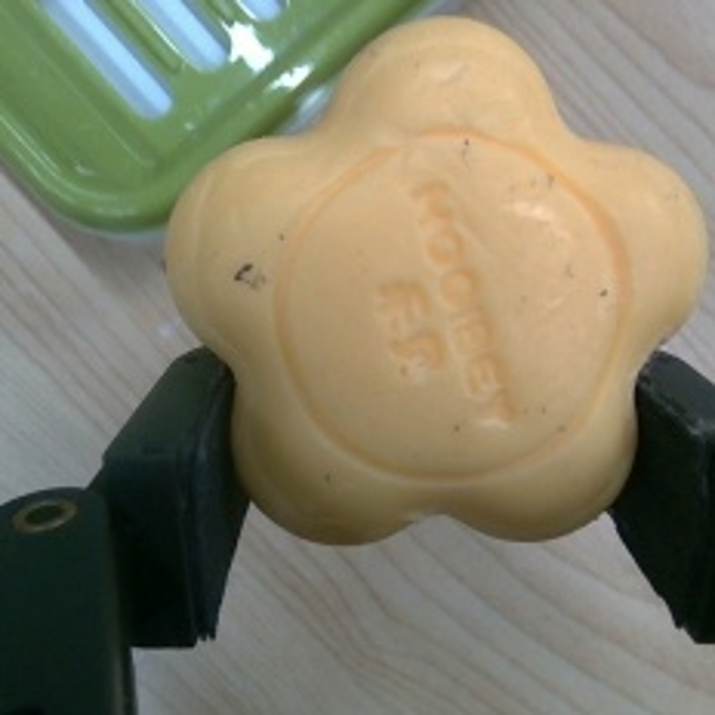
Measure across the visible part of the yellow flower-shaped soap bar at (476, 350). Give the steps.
True size ≈ 5.2 cm
Edge pixels: (315, 130), (595, 513)
Size in pixels = √((595 − 315)² + (513 − 130)²) = 474 px
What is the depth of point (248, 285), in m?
0.069
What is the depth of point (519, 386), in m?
0.068
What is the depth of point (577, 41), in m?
0.171
